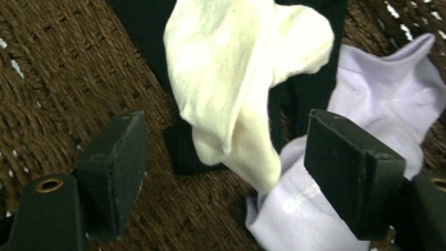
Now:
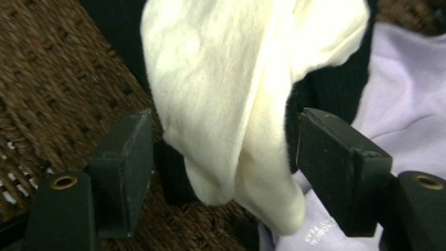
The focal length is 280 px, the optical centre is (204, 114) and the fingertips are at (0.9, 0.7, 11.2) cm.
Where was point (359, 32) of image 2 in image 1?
[328, 49]
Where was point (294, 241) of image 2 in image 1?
[274, 208]
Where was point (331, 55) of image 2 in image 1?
[306, 65]
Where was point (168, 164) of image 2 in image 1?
[178, 141]
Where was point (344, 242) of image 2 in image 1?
[314, 213]
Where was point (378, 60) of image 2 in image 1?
[345, 73]
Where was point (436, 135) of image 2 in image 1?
[386, 131]
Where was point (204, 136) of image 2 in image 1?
[211, 110]
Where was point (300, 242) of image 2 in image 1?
[279, 210]
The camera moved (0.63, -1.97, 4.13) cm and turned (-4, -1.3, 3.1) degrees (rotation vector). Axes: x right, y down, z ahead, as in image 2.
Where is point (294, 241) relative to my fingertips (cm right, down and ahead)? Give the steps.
Same point in image 1: (274, 208)
Lens distortion: small
With the camera's turn undone = (274, 208) rotated by (4, 1.3, -3.1) degrees = (284, 183)
Shift in y = 183 − 241 = -58 px
Pixels from centre = 183 − 114 = 69 px
Depth = (focal length × move down − pixels from centre × move ahead) ÷ shift = (280 × (-1.97) − 69 × 4.13) ÷ (-58) = (-551.6 − 284.97) ÷ (-58) = -836.57 ÷ (-58) = 14.4 cm
Right of the camera = (x − centre x) × depth ÷ focal length = (294 − 204) × 14.4 ÷ 280 = 4.6 cm
Down from the camera = (y − centre y) × depth ÷ focal length = (241 − 114) × 14.4 ÷ 280 = 6.5 cm
Offset = (right, down, depth) − fingertips = (4.6, 6.5, 14.4) − (0.9, 0.7, 11.2) = (3.7, 5.8, 3.2) cm
Between the fingers? no
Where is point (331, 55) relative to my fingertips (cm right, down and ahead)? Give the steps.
Same point in image 1: (306, 65)
Lens distortion: small
With the camera's turn undone = (306, 65) rotated by (4, 1.3, -3.1) degrees = (312, 38)
Shift in x = 312 − 331 = -19 px
Pixels from centre = 312 − 204 = 108 px
Depth = (focal length × move right − pixels from centre × move ahead) ÷ shift = (280 × 0.63 − 108 × 4.13) ÷ (-19) = (176.4 − 446.04) ÷ (-19) = -269.64 ÷ (-19) = 14.2 cm
Right of the camera = (x − centre x) × depth ÷ focal length = (331 − 204) × 14.2 ÷ 280 = 6.4 cm
Down from the camera = (y − centre y) × depth ÷ focal length = (55 − 114) × 14.2 ÷ 280 = -3.0 cm
Offset = (right, down, depth) − fingertips = (6.4, -3.0, 14.2) − (0.9, 0.7, 11.2) = (5.5, -3.7, 3.0) cm
Between the fingers? no
